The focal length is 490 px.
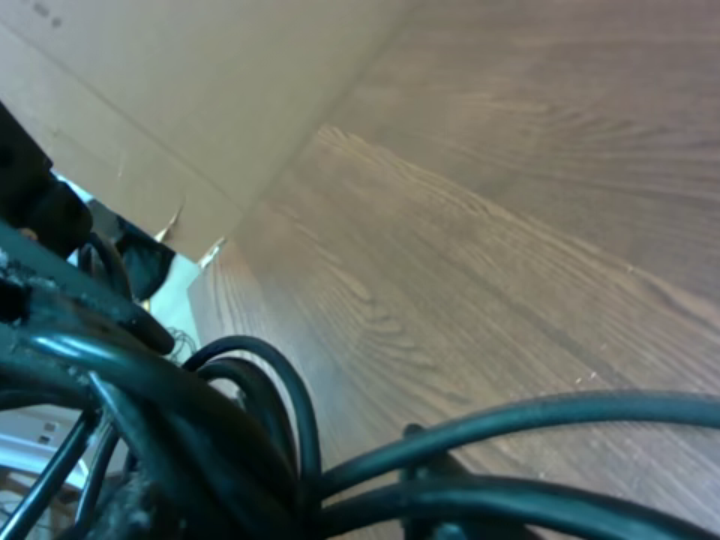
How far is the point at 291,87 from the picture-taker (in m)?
0.89

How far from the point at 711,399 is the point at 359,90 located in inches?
28.95

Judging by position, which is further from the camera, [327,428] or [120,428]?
[327,428]

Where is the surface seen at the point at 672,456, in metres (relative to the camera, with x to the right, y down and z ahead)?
(0.187, 0.112, 0.310)

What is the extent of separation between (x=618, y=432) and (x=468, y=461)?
4.30 inches

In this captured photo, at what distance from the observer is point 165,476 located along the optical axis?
6.7cm

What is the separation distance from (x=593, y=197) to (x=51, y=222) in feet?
1.41

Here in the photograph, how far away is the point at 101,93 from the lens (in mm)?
753

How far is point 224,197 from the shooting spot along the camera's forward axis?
91.3 centimetres

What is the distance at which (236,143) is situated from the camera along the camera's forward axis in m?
0.88

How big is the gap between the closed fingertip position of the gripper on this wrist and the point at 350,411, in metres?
0.42

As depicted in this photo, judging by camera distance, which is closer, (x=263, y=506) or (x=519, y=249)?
(x=263, y=506)

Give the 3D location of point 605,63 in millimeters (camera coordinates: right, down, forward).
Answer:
(251, -213, 523)

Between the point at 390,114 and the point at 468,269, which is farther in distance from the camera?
the point at 390,114

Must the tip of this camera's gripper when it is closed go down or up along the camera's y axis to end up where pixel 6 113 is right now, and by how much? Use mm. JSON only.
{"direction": "up", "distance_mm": 79}

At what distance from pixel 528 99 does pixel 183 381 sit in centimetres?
58.6

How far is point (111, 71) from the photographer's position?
748 millimetres

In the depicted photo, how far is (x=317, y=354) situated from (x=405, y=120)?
1.224ft

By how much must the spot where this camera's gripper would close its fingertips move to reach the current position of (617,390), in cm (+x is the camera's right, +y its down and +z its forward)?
(18.4, 4.8, 25.5)

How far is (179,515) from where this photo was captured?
6.4 cm

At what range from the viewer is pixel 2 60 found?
2.224 ft

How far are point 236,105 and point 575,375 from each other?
71.9 cm

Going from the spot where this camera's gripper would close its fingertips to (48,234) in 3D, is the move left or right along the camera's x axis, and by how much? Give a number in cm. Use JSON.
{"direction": "left", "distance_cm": 8.4}

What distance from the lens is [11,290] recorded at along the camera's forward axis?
0.268 ft

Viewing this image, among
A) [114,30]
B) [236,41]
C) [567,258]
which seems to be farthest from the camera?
[236,41]

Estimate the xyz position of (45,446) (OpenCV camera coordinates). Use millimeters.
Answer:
(-245, 138, 356)

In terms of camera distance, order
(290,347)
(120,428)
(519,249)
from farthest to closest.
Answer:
(290,347), (519,249), (120,428)
